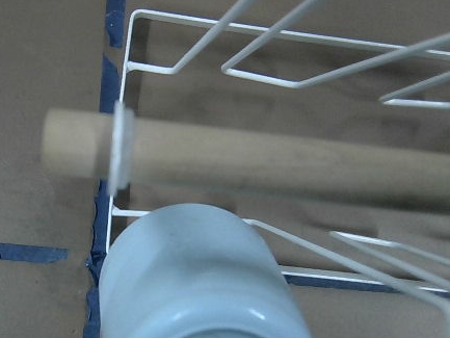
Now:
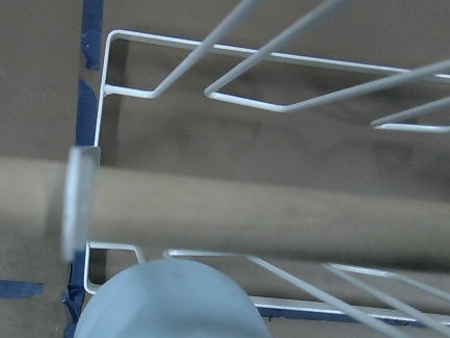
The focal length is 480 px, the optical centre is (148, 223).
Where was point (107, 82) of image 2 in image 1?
[130, 59]
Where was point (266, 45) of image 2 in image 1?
[277, 23]
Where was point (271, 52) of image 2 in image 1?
[281, 30]
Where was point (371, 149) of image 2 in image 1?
[379, 124]
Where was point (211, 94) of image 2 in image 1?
[227, 70]
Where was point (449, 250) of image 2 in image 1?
[432, 190]
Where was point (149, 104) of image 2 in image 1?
[168, 80]
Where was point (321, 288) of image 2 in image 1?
[329, 257]
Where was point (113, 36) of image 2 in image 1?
[136, 16]
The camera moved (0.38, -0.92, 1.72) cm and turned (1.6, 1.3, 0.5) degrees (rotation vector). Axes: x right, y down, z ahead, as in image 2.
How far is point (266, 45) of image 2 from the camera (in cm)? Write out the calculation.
Same point in image 1: (277, 23)
Lens distortion: small
Without the rotation = (277, 23) rotated by (-1.6, -1.3, -0.5) degrees = (262, 39)
Disparity in y = 39 - 45 = -6 px, too small to triangulate
Depth by eye ≈ 24.0 cm
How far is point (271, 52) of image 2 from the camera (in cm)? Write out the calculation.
Same point in image 1: (281, 30)
Lens distortion: small
Without the rotation = (281, 30) rotated by (-1.6, -1.3, -0.5) degrees = (266, 45)
Disparity in y = 45 - 52 = -7 px, too small to triangulate
Depth by eye ≈ 24.2 cm
